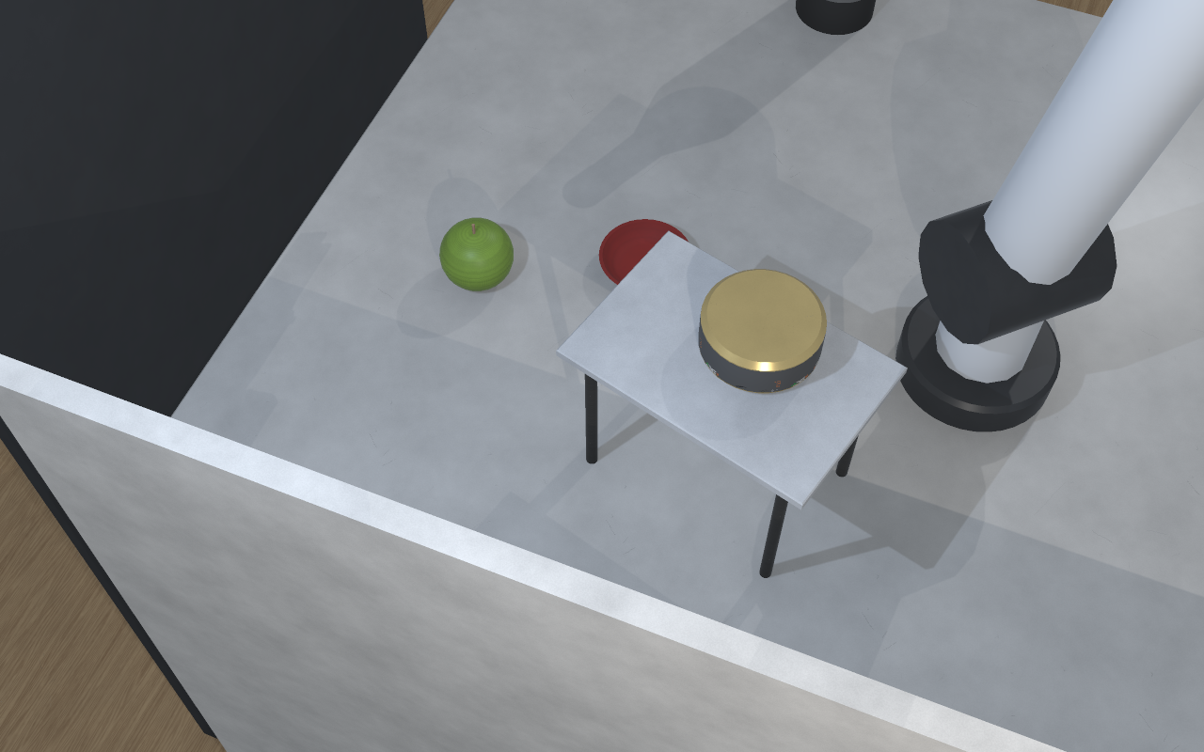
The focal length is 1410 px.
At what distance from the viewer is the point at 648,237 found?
1.206 m

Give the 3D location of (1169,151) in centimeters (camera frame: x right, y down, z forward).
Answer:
(51.3, -20.3, 127.1)

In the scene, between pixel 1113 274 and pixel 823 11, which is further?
pixel 823 11

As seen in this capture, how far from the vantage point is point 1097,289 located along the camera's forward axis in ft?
3.294

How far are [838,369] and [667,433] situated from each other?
18.8 cm

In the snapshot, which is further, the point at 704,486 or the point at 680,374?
the point at 704,486

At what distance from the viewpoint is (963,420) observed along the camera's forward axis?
1.093 meters

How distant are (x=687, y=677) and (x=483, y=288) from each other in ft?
1.464

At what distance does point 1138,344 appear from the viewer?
3.785ft

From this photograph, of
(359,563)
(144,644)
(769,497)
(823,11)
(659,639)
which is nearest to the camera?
(659,639)

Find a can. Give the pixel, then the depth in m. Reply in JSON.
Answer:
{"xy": [762, 330], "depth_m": 0.937}

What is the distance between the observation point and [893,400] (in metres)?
1.123

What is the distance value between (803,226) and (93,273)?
0.634 metres

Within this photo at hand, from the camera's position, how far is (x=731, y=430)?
93.5 centimetres

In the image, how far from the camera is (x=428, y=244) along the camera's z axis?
121.0 centimetres

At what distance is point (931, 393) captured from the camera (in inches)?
42.92

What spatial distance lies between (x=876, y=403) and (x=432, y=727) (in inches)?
17.34

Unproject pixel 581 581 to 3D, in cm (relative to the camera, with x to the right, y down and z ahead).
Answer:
(-1.2, 11.8, 80.4)
